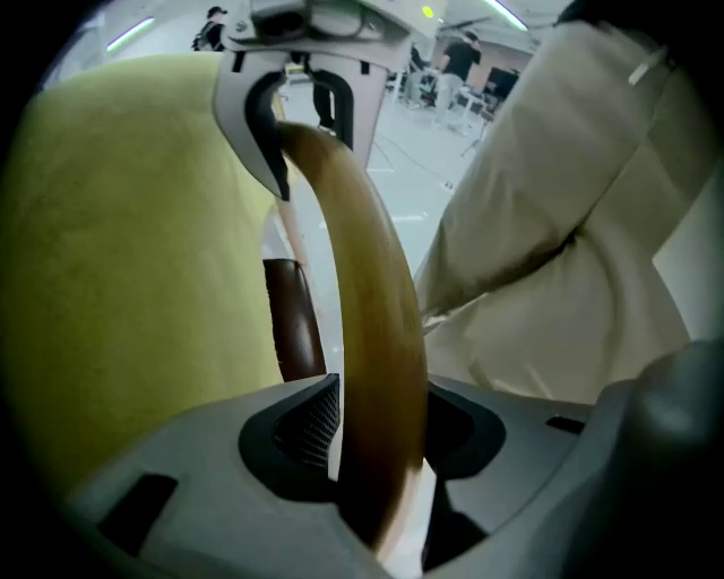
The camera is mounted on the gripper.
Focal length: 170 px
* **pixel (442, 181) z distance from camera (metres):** 1.33
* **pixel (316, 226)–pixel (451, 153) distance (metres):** 2.00
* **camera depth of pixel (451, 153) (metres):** 1.64
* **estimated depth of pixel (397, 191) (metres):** 1.17
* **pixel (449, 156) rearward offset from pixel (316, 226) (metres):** 0.67
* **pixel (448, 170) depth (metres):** 1.44
